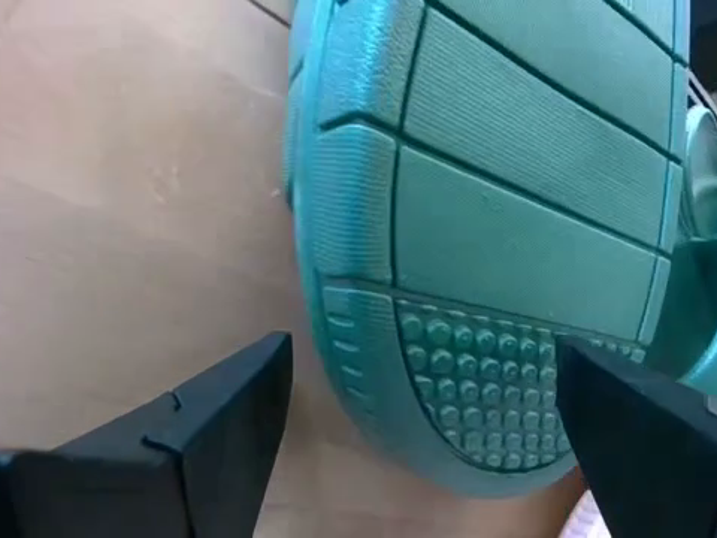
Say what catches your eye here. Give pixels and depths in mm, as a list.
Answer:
- green slide (505, 224): 94 mm

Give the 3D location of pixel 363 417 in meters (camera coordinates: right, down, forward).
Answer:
(0.001, 0.028, 0.090)

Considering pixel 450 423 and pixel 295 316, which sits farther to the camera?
pixel 295 316

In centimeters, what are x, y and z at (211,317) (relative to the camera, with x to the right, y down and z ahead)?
(-3.1, 1.0, 10.5)

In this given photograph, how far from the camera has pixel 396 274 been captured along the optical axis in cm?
8.3

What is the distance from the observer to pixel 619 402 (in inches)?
3.09

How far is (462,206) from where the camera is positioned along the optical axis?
3.48 inches

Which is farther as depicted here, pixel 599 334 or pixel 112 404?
pixel 599 334

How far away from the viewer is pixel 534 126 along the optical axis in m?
0.095

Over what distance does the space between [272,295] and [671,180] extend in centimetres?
10.5

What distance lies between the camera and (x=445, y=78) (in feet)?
0.273

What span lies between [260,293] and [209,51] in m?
0.057

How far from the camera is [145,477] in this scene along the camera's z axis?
5.1 centimetres

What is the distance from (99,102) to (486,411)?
0.323 feet

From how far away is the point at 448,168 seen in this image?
8.6 centimetres

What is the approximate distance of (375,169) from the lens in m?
0.079
